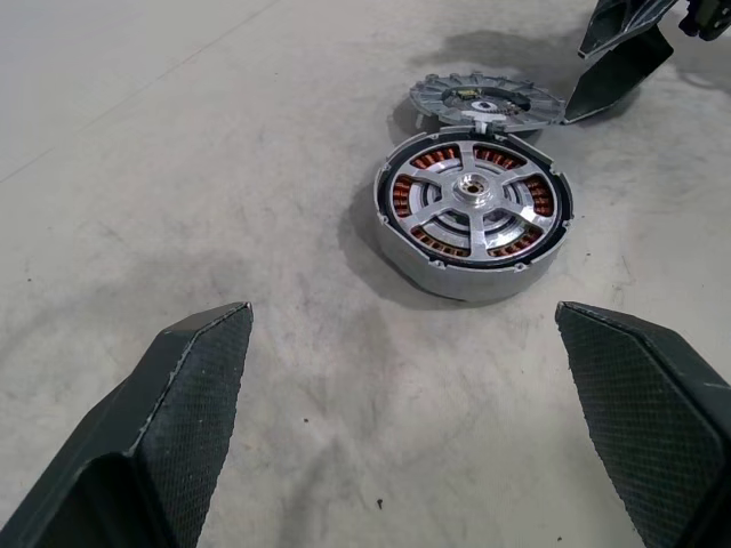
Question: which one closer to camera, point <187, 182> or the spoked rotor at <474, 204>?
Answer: Should be the spoked rotor at <474, 204>.

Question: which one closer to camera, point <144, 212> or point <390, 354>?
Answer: Should be point <390, 354>.

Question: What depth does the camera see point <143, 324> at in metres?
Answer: Somewhere near 0.203 m.

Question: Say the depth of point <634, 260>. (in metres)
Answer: Point <634, 260> sits about 0.213 m away.

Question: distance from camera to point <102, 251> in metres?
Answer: About 0.227 m.

